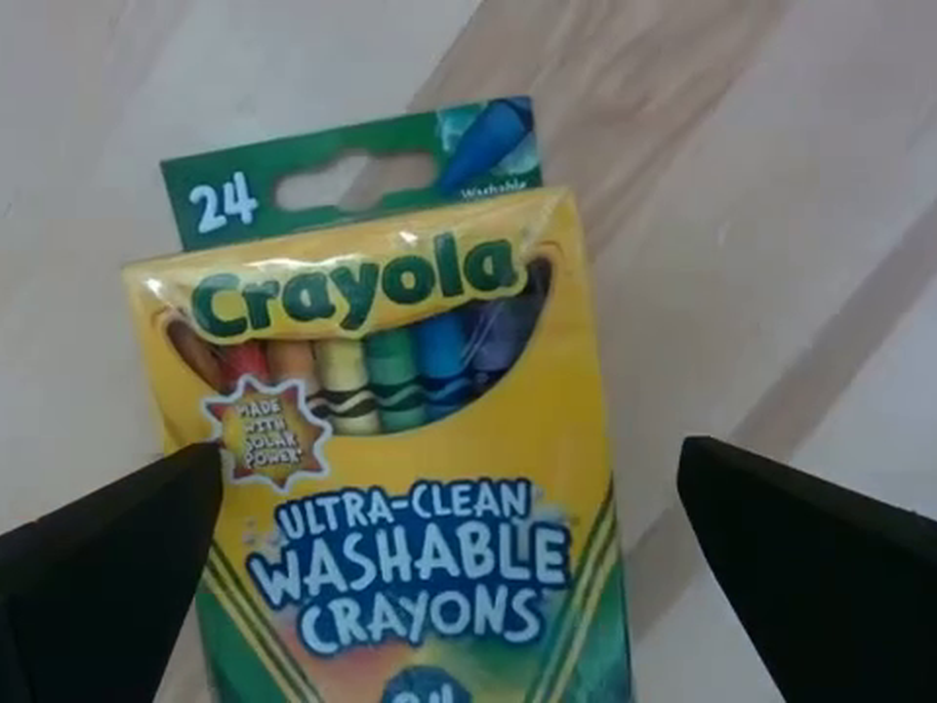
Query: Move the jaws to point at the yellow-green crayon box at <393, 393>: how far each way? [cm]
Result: left 0.9 cm / up 1.8 cm
